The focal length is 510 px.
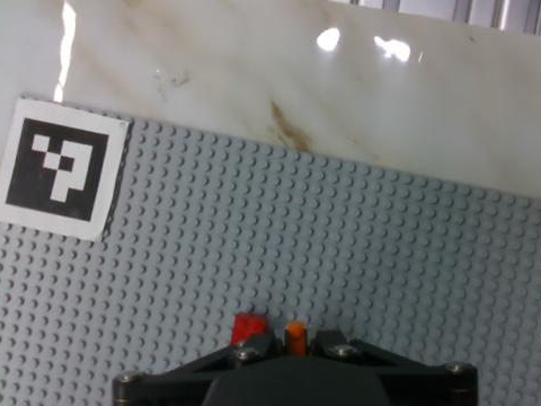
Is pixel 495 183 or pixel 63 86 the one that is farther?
pixel 63 86

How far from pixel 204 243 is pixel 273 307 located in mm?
52

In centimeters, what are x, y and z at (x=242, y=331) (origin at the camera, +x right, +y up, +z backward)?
(-1.4, -6.7, -27.0)

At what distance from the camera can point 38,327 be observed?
298 mm

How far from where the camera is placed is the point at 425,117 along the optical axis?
0.28m

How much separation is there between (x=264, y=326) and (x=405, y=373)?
0.527ft

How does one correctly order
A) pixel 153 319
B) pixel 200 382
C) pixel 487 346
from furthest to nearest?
pixel 153 319 > pixel 487 346 > pixel 200 382

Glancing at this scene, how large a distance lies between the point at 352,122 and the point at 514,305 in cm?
13.3

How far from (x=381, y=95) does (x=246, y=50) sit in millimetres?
81

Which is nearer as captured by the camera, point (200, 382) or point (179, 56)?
point (200, 382)

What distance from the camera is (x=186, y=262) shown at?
289mm

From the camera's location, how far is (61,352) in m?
0.29

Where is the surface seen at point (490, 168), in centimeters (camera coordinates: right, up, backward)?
(12.1, 1.9, -27.3)

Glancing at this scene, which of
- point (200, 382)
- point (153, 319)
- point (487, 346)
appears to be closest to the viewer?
point (200, 382)

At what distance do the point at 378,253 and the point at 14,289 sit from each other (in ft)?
0.68

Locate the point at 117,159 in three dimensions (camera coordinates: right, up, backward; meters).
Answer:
(-0.086, 0.024, -0.293)

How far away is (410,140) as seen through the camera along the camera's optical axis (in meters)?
0.28

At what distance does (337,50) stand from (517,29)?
0.10 meters

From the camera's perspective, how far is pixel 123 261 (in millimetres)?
293

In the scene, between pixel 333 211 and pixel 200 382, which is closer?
pixel 200 382

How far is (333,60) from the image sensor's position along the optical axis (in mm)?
284

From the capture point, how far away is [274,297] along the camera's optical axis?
0.28 m

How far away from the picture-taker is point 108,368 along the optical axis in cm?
29.2
